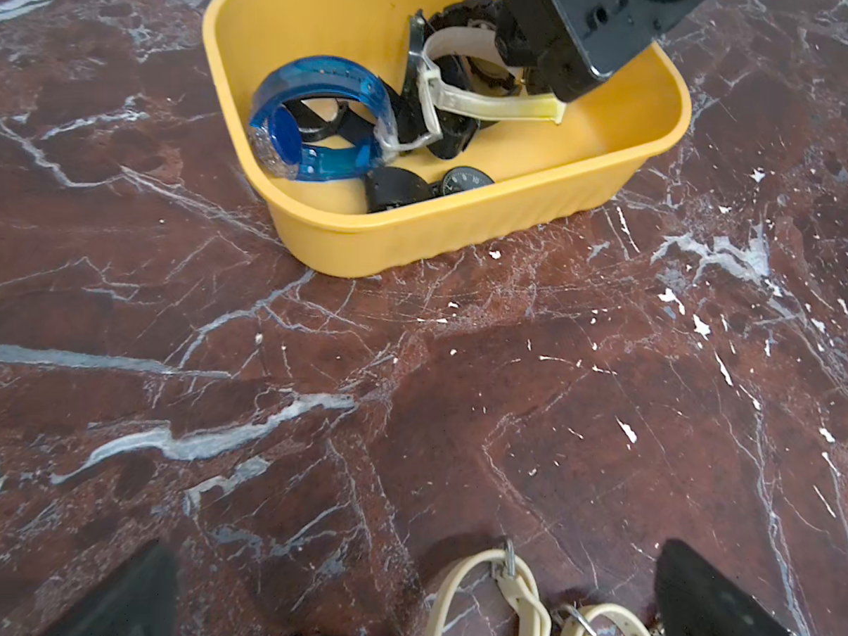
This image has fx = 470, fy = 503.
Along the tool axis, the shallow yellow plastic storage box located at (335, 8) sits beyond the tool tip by 26 cm.
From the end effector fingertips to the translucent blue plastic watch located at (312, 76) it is 20 cm.
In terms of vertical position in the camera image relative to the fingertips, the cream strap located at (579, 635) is further down.
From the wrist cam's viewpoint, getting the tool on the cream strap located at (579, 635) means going down.
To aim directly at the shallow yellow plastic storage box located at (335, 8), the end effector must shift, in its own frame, up.
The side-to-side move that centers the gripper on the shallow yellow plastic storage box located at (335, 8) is 5 cm left.
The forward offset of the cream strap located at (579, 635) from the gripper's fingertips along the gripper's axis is 5 cm.
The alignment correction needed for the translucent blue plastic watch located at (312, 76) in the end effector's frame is 5 cm left and 8 cm up.
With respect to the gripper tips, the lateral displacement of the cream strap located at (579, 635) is 6 cm right.
